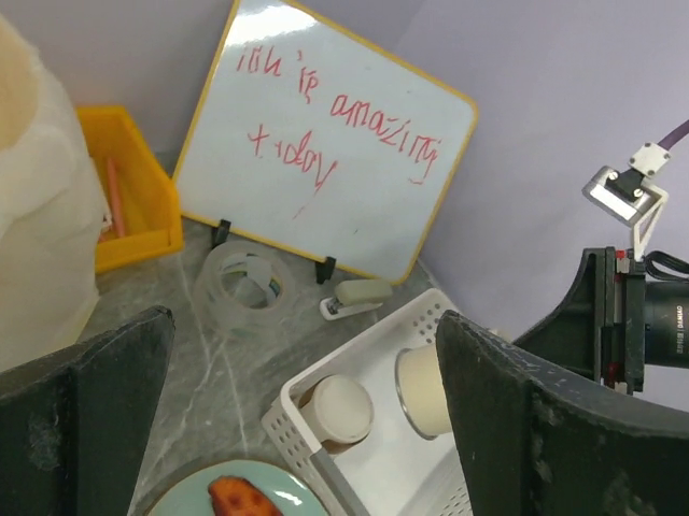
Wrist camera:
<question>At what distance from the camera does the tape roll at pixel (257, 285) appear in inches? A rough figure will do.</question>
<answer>Its depth is about 23 inches.</answer>
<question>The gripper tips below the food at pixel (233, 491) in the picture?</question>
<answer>Nope.</answer>
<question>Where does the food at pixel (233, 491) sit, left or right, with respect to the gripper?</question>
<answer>Confirmed: left.</answer>
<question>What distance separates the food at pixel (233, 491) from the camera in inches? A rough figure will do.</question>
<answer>16 inches, roughly.</answer>
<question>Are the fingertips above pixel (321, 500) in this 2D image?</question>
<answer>Yep.</answer>
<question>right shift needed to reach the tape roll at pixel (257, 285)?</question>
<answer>nope</answer>
